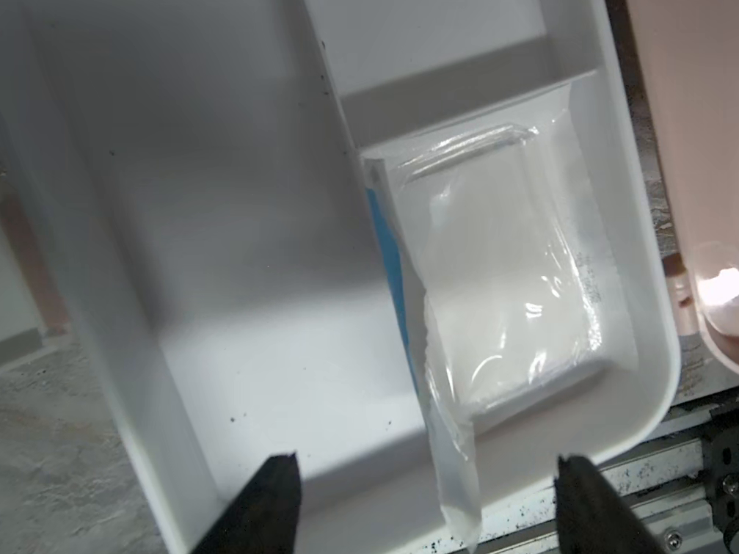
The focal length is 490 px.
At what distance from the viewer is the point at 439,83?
13.6 centimetres

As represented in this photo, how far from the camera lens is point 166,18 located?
0.433 feet

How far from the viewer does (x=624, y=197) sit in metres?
0.136

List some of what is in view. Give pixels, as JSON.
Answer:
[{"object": "gauze packet", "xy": [505, 284]}]

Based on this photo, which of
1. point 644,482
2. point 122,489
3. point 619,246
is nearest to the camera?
point 619,246

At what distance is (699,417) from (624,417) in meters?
0.199

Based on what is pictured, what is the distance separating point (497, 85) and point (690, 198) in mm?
69

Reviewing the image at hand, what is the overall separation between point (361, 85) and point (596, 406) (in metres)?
0.127

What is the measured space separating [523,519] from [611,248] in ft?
0.720

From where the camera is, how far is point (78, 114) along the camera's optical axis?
0.137 m

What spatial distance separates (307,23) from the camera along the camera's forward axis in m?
0.133

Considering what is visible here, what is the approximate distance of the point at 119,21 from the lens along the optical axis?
0.431ft

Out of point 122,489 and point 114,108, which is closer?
point 114,108

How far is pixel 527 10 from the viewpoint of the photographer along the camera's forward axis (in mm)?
131

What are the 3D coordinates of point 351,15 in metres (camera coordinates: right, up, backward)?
(-0.005, 0.068, -0.131)

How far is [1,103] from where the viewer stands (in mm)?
117

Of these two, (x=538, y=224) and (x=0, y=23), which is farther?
(x=538, y=224)

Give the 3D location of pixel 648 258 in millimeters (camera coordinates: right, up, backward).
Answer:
(84, 5, -139)
